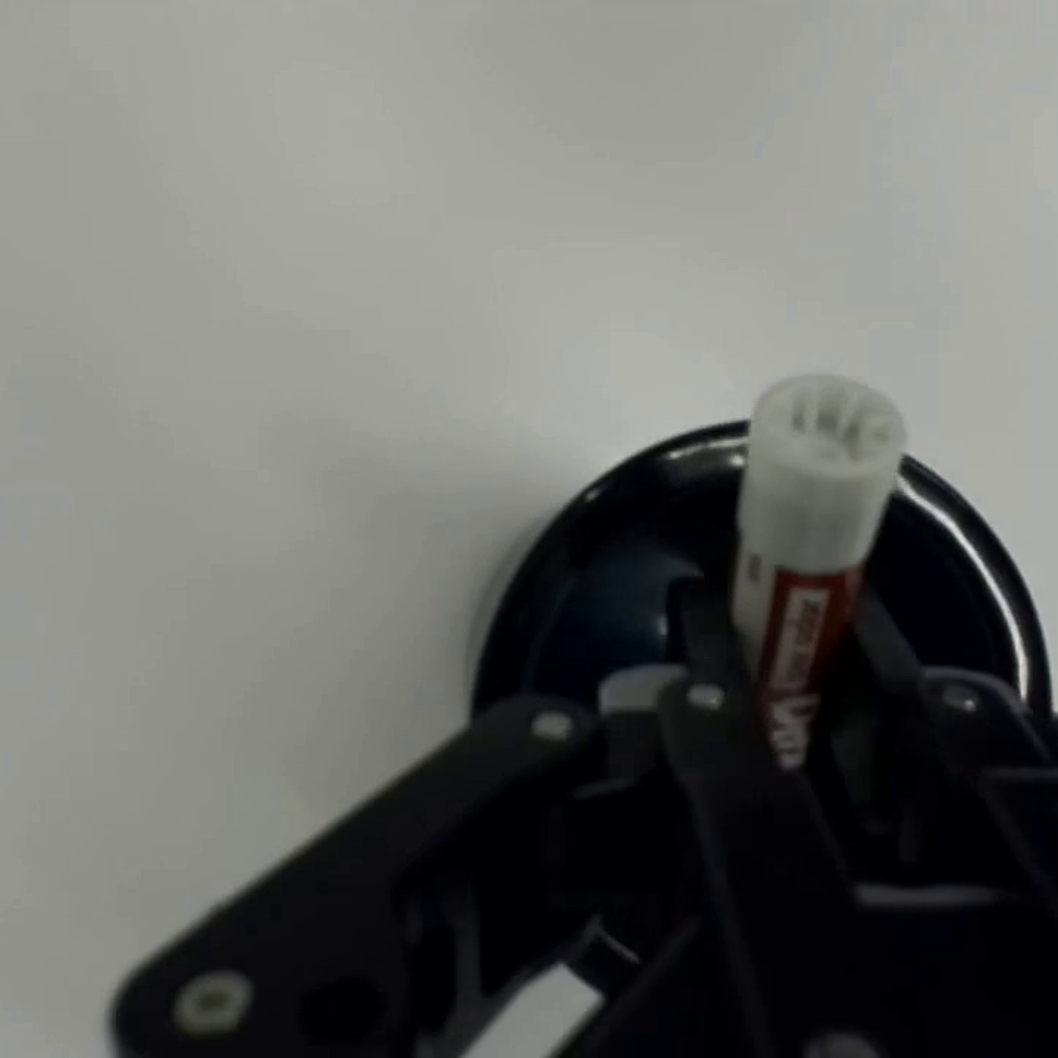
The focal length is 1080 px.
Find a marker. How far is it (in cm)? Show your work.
Pixel: (819, 494)
Opposite edges: (736, 559), (861, 578)
Span in pixels = √((861 − 736)² + (578 − 559)²) = 126 px
Physical span ≈ 1.6 cm
Depth = focal length × physical span ÷ span in pixels = 1080 × 1.6 ÷ 126 = 13.7 cm
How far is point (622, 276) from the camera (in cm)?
28.1
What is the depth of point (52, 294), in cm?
26.0
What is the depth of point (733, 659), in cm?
13.8
